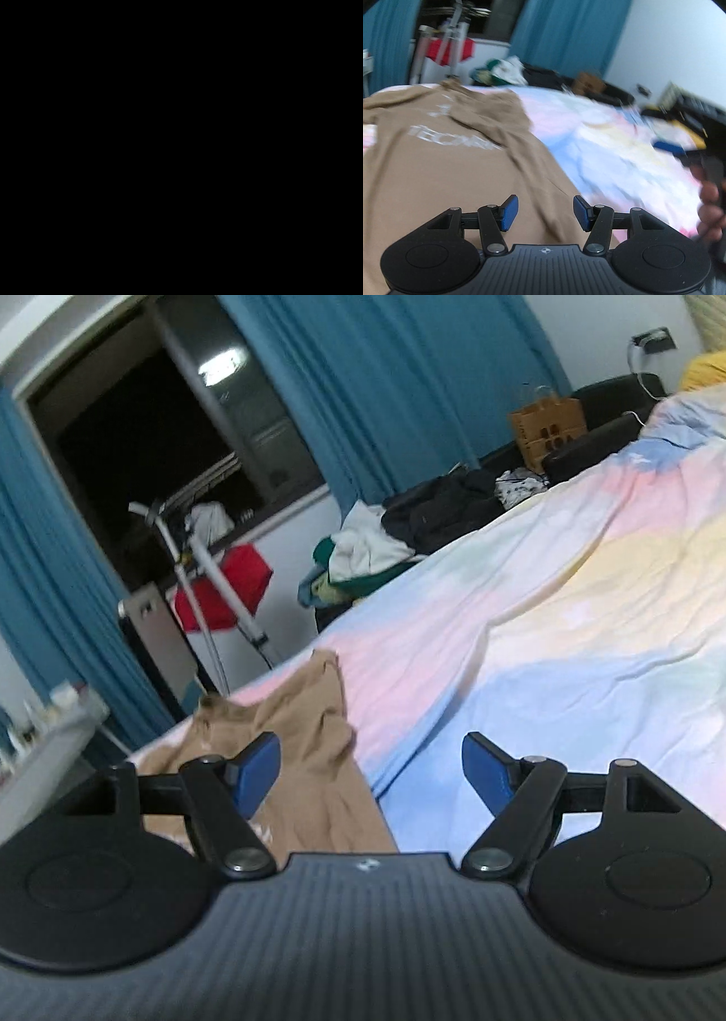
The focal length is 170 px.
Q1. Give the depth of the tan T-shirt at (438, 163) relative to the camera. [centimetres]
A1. 23.6 centimetres

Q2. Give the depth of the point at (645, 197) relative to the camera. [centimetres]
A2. 34.2 centimetres

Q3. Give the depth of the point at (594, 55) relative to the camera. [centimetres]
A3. 178.0 centimetres

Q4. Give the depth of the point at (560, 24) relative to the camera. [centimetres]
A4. 140.2 centimetres

